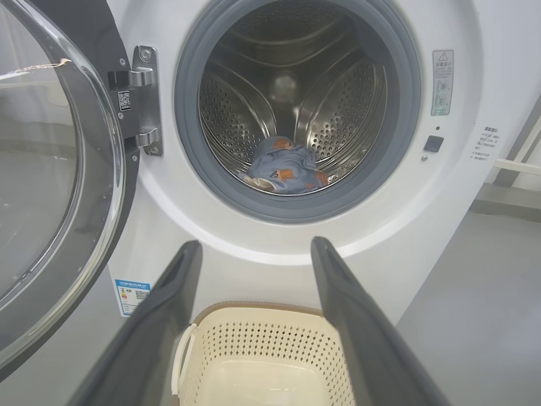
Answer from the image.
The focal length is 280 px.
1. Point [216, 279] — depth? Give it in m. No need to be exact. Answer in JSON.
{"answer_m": 0.49}
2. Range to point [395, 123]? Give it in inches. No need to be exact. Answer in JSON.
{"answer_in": 14}
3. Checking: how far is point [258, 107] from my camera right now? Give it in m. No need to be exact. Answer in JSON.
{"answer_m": 0.64}
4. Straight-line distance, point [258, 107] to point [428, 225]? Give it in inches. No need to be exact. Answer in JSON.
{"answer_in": 17}
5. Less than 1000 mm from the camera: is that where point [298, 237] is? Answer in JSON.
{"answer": true}
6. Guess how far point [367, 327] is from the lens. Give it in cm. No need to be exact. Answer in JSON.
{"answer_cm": 6}
